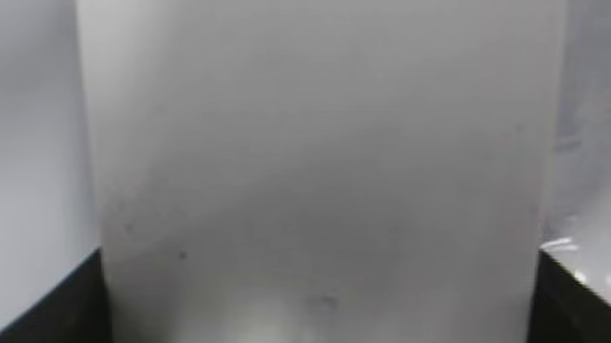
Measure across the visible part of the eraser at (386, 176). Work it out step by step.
Actual size ≈ 6.1 cm
Opposite edges: (96, 176), (544, 176)
Size in pixels = 544 − 96 = 448 px
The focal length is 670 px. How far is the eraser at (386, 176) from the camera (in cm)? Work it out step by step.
Distance from the camera = focal length × actual size ÷ size in pixels = 670 × 6.1 ÷ 448 = 9.1 cm
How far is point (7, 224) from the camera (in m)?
0.152
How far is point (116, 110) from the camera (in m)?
0.089
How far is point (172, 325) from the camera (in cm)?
9.6
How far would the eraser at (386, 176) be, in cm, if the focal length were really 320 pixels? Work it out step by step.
Distance from the camera = focal length × actual size ÷ size in pixels = 320 × 6.1 ÷ 448 = 4.4 cm
